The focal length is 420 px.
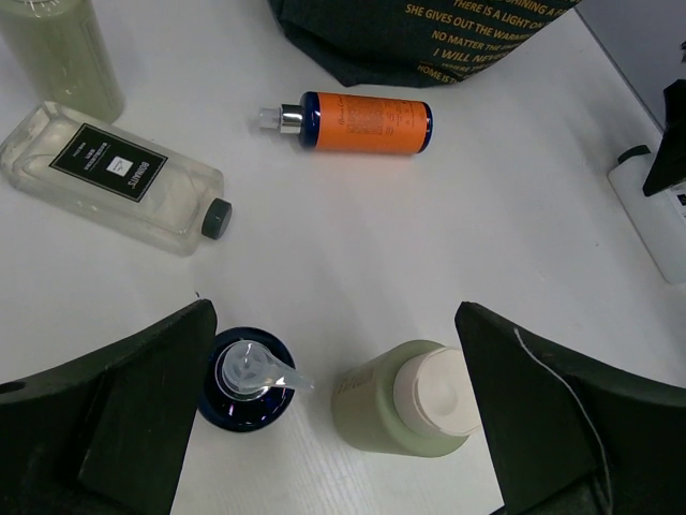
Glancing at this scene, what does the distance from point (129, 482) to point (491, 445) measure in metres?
0.095

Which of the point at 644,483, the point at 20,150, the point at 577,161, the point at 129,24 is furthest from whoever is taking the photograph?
the point at 577,161

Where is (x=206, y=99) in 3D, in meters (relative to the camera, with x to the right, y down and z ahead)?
(-0.147, -0.172, 0.441)

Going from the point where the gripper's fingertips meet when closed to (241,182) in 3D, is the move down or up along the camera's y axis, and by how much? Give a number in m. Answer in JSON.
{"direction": "up", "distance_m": 0.097}

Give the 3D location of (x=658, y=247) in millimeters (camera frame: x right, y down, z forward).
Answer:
(386, -17, 507)

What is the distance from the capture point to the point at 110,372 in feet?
0.277

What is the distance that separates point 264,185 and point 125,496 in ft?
1.166

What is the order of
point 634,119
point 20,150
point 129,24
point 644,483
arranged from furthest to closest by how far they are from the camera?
point 634,119 > point 129,24 > point 20,150 > point 644,483

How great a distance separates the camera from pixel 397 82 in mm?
512

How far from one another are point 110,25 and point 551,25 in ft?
2.085

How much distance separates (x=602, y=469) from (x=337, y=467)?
0.303m

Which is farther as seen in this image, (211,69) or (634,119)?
(634,119)

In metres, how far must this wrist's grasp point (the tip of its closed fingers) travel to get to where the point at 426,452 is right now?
0.133

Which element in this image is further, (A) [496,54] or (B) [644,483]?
(A) [496,54]

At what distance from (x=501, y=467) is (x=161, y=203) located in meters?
0.313

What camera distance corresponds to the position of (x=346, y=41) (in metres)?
0.456

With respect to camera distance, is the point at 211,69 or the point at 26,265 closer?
the point at 26,265

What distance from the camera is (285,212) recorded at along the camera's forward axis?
0.413 metres

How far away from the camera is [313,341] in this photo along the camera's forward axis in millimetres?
371

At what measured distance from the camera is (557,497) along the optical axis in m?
0.084

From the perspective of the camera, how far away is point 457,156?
500mm

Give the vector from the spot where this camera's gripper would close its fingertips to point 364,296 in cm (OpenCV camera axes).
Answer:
(2.1, 1.4, 25.1)

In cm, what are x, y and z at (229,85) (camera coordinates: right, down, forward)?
(-12.6, -19.3, 45.6)

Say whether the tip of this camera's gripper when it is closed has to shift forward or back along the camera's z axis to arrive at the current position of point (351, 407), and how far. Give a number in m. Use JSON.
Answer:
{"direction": "forward", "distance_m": 0.148}

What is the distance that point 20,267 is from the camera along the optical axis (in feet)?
1.095

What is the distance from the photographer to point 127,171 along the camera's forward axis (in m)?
0.341

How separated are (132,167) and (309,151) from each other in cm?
17.8
